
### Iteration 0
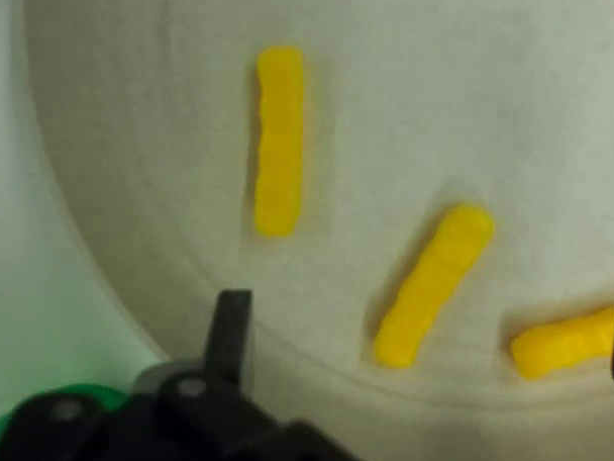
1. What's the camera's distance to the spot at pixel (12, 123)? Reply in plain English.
The camera depth at the spot at pixel (12, 123) is 8.9 inches.

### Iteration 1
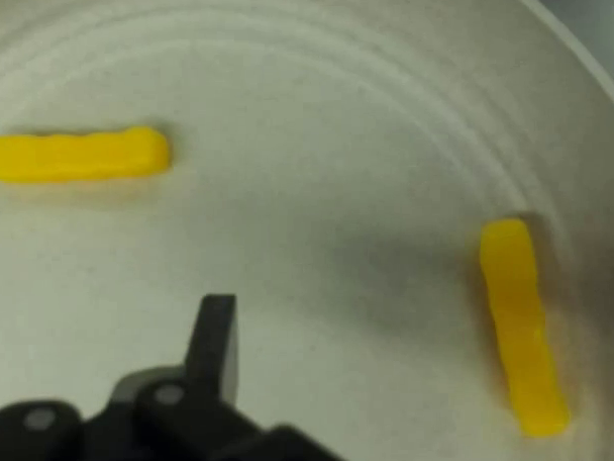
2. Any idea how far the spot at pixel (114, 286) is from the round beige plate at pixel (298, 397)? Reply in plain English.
The distance from the spot at pixel (114, 286) to the round beige plate at pixel (298, 397) is 2.4 inches.
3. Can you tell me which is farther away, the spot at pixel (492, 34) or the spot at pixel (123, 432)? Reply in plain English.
Seen from the camera, of the spot at pixel (492, 34) and the spot at pixel (123, 432) the further one is the spot at pixel (492, 34).
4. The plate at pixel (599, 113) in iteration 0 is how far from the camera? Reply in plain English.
The camera depth at the plate at pixel (599, 113) in iteration 0 is 8.2 inches.
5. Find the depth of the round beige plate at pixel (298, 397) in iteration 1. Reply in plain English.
Measured from the camera, the round beige plate at pixel (298, 397) in iteration 1 is 7.9 inches away.
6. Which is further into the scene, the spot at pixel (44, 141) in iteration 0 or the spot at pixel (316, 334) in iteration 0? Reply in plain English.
Between the spot at pixel (316, 334) in iteration 0 and the spot at pixel (44, 141) in iteration 0, the one that lies farther from the camera is the spot at pixel (316, 334) in iteration 0.
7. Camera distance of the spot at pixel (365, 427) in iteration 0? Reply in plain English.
The distance from the camera to the spot at pixel (365, 427) in iteration 0 is 8.7 inches.
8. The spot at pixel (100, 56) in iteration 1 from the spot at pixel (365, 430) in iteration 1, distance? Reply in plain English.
The actual distance between the spot at pixel (100, 56) in iteration 1 and the spot at pixel (365, 430) in iteration 1 is close to 5.1 inches.
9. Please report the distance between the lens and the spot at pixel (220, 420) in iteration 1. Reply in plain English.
Looking through the camera, the spot at pixel (220, 420) in iteration 1 is about 4.2 inches away.
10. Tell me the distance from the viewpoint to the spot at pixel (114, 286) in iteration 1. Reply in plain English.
The spot at pixel (114, 286) in iteration 1 appears at a camera distance of 8.3 inches.
